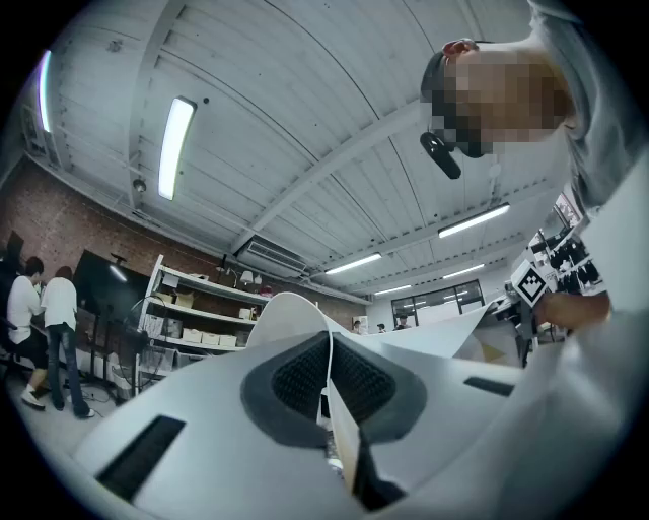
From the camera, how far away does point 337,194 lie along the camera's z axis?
74.73 inches

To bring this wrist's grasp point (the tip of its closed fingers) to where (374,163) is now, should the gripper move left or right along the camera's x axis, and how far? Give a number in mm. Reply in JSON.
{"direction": "right", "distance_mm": 520}

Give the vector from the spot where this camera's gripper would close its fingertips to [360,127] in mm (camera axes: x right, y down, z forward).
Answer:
(302, -1302, 1041)

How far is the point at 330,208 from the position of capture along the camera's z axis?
2119 millimetres

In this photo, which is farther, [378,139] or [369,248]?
[369,248]

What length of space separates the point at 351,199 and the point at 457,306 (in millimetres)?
5710

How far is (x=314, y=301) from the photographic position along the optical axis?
14.143ft

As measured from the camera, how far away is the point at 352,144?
3.845ft

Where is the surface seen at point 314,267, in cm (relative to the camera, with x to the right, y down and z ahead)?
(-31.6, 18.1, 384.6)

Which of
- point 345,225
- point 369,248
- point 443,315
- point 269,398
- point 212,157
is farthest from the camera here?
point 443,315

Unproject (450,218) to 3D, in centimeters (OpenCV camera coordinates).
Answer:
(212.6, -71.9, 217.0)

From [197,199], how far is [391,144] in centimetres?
263.9

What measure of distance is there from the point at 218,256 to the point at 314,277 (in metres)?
2.656

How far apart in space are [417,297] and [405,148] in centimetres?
569.0

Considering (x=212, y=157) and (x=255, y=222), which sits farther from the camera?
(x=255, y=222)

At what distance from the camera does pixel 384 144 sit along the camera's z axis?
1300 mm

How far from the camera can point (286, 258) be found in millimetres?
2973

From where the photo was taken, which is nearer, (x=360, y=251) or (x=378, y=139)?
(x=378, y=139)

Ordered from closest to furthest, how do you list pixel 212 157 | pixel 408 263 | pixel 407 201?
pixel 212 157 < pixel 407 201 < pixel 408 263

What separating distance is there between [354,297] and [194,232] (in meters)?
4.986

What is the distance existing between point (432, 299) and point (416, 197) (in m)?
4.924

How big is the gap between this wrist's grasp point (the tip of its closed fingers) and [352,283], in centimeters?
512.0

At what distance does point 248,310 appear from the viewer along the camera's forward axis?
2.356 m

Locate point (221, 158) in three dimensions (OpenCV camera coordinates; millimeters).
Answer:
(-1179, -1134, 1318)

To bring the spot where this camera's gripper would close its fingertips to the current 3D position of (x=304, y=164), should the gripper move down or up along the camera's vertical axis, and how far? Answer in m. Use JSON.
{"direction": "up", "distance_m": 1.111}

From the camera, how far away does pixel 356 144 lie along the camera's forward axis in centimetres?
113.9

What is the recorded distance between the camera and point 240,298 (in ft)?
8.138
